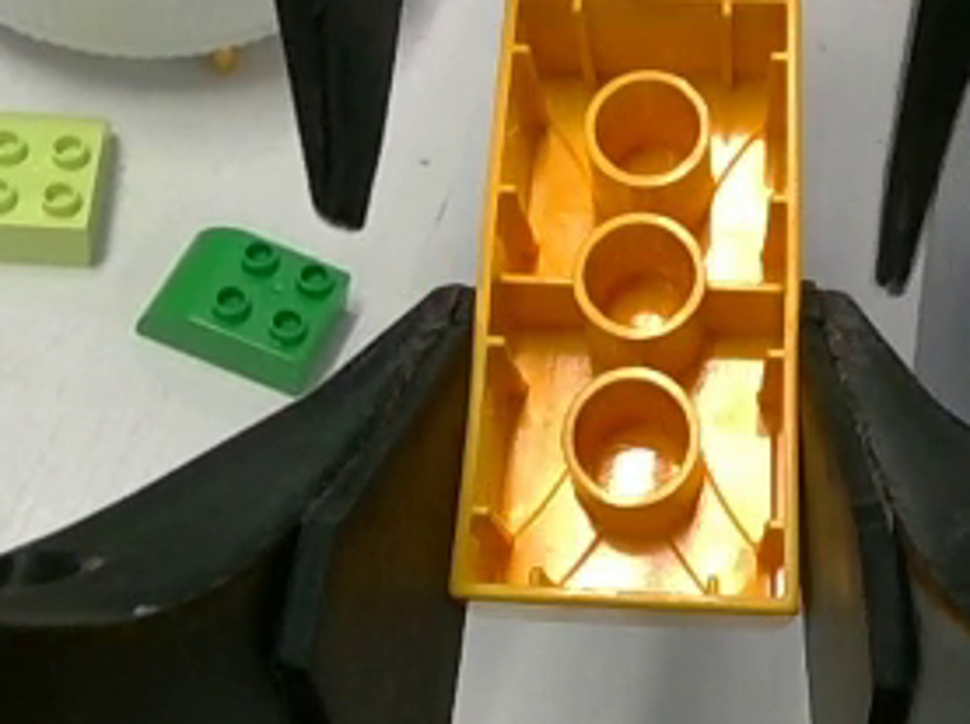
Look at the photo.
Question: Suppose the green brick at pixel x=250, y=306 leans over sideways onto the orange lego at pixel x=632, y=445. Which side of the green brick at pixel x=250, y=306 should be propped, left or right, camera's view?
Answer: right

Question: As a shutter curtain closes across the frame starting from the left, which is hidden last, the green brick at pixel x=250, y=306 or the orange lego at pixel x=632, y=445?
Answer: the orange lego

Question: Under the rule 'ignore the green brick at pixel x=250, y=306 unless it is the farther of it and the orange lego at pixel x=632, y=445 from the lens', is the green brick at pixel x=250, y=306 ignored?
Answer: no

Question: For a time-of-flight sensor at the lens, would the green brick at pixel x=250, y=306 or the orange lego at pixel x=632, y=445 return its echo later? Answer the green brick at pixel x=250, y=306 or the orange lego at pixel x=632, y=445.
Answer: the green brick

